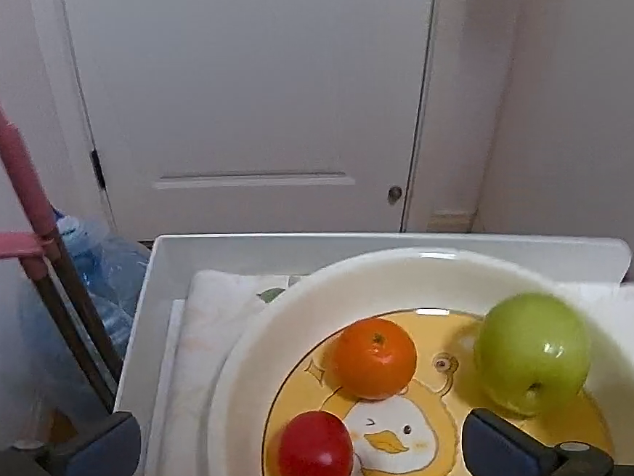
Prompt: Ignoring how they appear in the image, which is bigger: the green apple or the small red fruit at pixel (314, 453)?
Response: green apple

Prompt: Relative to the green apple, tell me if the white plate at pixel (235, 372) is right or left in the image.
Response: left

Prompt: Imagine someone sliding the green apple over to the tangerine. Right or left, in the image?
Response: left

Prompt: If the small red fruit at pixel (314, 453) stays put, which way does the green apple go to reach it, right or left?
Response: left

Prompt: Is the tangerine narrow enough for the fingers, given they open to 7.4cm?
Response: yep

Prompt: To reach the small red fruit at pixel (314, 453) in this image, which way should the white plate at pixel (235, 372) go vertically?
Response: down

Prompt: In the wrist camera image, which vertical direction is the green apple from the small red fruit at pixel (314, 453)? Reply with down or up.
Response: up

